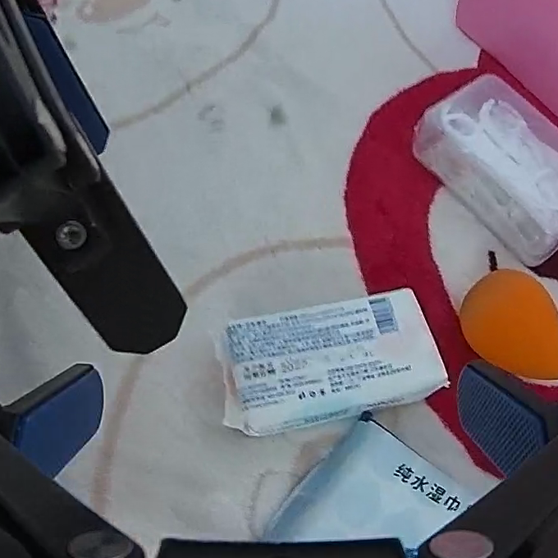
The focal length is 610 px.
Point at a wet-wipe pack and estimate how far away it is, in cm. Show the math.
Location: (338, 359)
Edge pixels: (226, 382), (435, 343)
Span in pixels = √((435 − 226)² + (382 − 343)²) = 213 px
True span ≈ 8.2 cm
Distance from the camera = focal length × true span / span in pixels = 610 × 8.2 / 213 = 23.5 cm
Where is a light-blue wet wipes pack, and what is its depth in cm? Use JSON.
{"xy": [370, 489], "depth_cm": 20.4}
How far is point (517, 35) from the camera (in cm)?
32.7
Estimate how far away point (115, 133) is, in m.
0.293
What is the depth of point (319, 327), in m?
0.230
